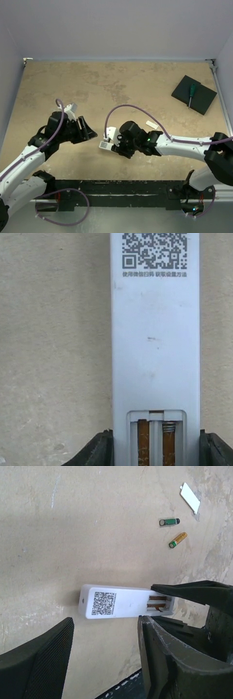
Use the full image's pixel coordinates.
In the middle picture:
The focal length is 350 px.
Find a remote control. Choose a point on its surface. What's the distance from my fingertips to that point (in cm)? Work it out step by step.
Where the fingertips would meet: pixel (158, 430), depth ≈ 14.8 cm
Remote control: pixel (153, 330), depth ≈ 13.3 cm
Ahead = object depth - fingertip depth = 13.3 - 14.8 = -1.5 cm
Right of the fingertips ≈ -0.2 cm
Down from the fingertips ≈ -4.0 cm
Distance = √(ahead² + right² + down²) = √((-1.5)² + (-0.2)² + (-4.0)²) = 4.3 cm
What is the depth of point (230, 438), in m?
0.19
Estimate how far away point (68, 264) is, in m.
0.17
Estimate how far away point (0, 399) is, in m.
0.17
